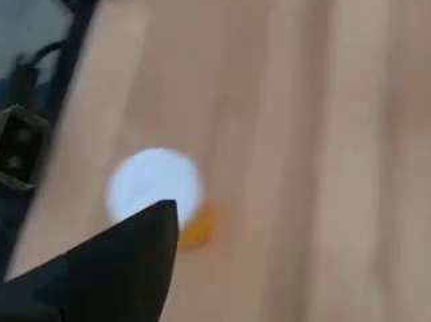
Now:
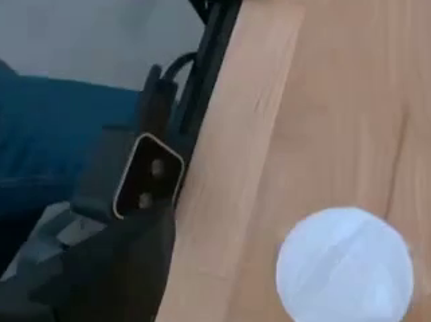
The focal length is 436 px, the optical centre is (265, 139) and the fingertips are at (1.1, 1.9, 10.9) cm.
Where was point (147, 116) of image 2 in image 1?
[10, 96]
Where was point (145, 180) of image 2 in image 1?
[14, 145]
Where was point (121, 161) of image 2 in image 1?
out of view
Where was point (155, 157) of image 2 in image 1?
[20, 127]
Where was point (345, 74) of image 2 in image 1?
[182, 62]
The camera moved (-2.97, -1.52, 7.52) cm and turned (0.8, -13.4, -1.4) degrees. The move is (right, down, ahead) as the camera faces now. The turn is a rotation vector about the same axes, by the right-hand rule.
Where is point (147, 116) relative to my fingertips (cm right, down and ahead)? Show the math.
Same point in image 1: (10, 96)
Lens distortion: small
Without the rotation = (10, 96) rotated by (-0.8, 13.4, 1.4) degrees = (133, 102)
Disparity in x = 133 - 147 = -14 px
Pixels from centre = 133 - 265 = -132 px
Depth = (focal length · move right - pixels from centre · move ahead) / disparity = (436 · (-2.97) - (-132) · 7.52) / (-14) = (-1294.92 - (-992.64)) / (-14) = -302.28 / (-14) = 21.6 cm
Right of the camera = (x - centre x) · depth / focal length = (147 - 265) · 21.6 / 436 = -5.8 cm
Down from the camera = (y - centre y) · depth / focal length = (116 - 139) · 21.6 / 436 = -1.1 cm
From the fingertips = (right, down, depth) - fingertips = (-5.8, -1.1, 21.6) - (1.1, 1.9, 10.9) = (-6.9, -3.0, 10.7) cm
Is that point where the fingertips would close? no
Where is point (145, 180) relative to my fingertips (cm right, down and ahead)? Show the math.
Same point in image 1: (14, 145)
Lens distortion: small
Without the rotation = (14, 145) rotated by (-0.8, 13.4, 1.4) degrees = (135, 146)
Disparity in y = 146 - 180 = -34 px
Pixels from centre = 146 - 139 = 7 px
Depth = (focal length · move down - pixels from centre · move ahead) / disparity = (436 · (-1.52) - 7 · 7.52) / (-34) = (-662.72 - 52.64) / (-34) = -715.36 / (-34) = 21.0 cm
Right of the camera = (x - centre x) · depth / focal length = (145 - 265) · 21.0 / 436 = -5.8 cm
Down from the camera = (y - centre y) · depth / focal length = (180 - 139) · 21.0 / 436 = 2.0 cm
From the fingertips = (right, down, depth) - fingertips = (-5.8, 2.0, 21.0) - (1.1, 1.9, 10.9) = (-6.9, 0.1, 10.1) cm
Is that point where the fingertips would close? no
